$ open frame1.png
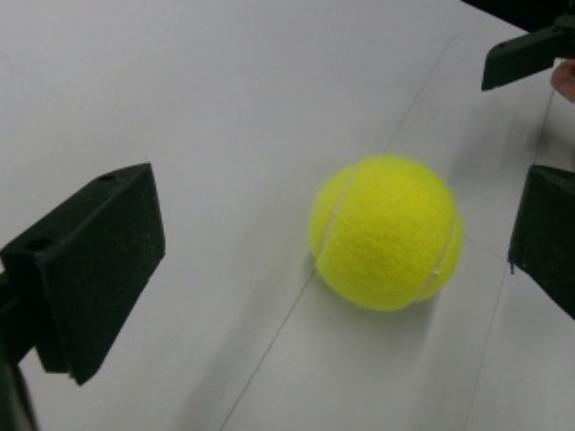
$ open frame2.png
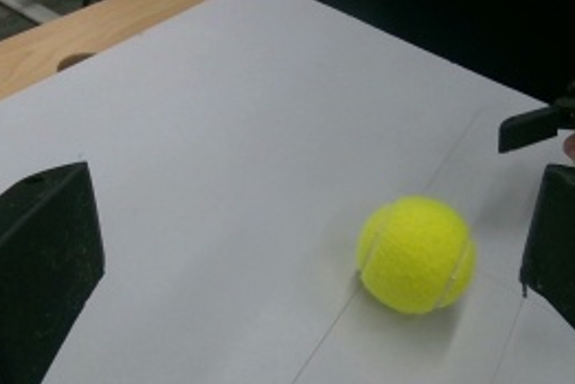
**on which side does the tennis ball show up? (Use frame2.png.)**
right

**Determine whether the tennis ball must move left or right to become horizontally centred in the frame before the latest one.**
left

